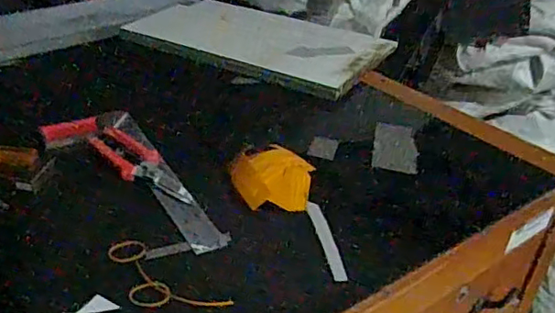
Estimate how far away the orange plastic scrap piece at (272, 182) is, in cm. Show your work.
Edges: (229, 169), (315, 169)
Physical span: about 10.0 cm
Apparent span = 315 - 229 = 86 px
Focal length: about 550 px
Depth = focal length * physical span / apparent span = 550 * 10.0 / 86 = 64.0 cm
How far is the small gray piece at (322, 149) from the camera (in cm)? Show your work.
Edges: (309, 145), (336, 150)
Physical span: about 3.7 cm
Apparent span = sqrt((336 - 309)^2 + (150 - 145)^2) = 27 px
Depth = focal length * physical span / apparent span = 550 * 3.7 / 27 = 75.4 cm
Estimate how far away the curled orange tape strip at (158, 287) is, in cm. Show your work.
Edges: (118, 241), (222, 308)
Physical span: about 11.3 cm
Apparent span = sqrt((222 - 118)^2 + (308 - 241)^2) = 124 px
Depth = focal length * physical span / apparent span = 550 * 11.3 / 124 = 50.1 cm
